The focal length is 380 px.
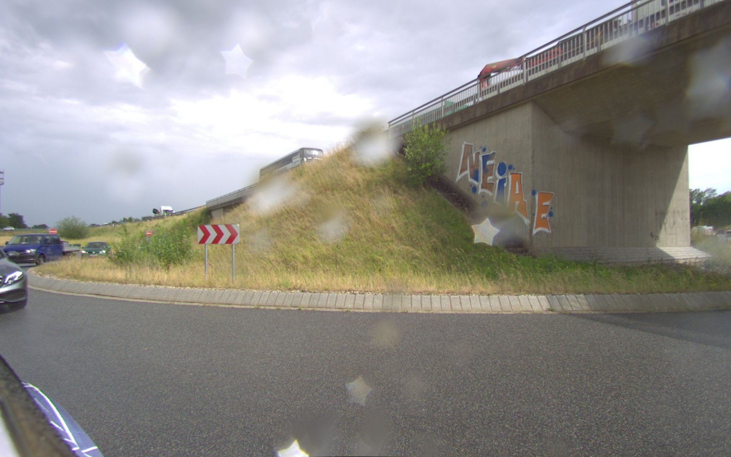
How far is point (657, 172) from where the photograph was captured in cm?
1705

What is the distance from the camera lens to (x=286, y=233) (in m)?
13.9

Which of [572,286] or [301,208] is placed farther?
[301,208]

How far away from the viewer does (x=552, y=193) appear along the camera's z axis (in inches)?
539

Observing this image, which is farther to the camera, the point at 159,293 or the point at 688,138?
the point at 688,138

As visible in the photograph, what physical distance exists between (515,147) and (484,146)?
150 centimetres

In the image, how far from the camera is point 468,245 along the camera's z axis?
39.2 ft

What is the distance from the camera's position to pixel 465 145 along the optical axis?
16101mm

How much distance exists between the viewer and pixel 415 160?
15225mm

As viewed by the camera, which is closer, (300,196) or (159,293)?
(159,293)

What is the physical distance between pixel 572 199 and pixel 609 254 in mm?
2521

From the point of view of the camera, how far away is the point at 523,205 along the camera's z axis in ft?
44.6

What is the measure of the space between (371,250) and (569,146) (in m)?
8.67

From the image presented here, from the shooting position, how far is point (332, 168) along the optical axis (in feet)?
61.6

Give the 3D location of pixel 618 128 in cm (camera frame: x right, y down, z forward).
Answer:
(961, -355, 1409)

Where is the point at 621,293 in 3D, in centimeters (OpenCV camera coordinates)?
(494, 121, 718)

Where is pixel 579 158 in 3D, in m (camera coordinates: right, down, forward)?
(8.36, -2.56, 14.46)

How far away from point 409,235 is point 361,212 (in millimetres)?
2332

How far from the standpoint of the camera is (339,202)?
14.9 metres

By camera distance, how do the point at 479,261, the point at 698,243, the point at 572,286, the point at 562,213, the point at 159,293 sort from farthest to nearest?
1. the point at 698,243
2. the point at 562,213
3. the point at 479,261
4. the point at 159,293
5. the point at 572,286

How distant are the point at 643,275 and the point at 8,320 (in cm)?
1290

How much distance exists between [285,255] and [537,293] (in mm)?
7570

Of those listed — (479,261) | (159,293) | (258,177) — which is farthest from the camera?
(258,177)
